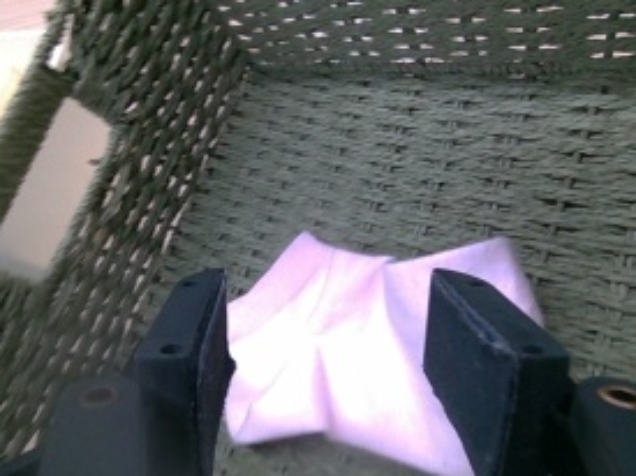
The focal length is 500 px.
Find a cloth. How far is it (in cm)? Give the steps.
Pixel: (329, 317)
Edges: (381, 454), (386, 258)
Size in the image = √((386 - 381)² + (454 - 258)²) = 196 px
True size ≈ 7.7 cm
Distance = focal length × true size / size in the image = 500 × 7.7 / 196 = 19.6 cm
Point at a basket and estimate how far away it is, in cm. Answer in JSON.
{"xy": [412, 128], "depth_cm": 23.6}
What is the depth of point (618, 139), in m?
0.192
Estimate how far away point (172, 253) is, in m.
0.285
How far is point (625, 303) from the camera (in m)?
0.174
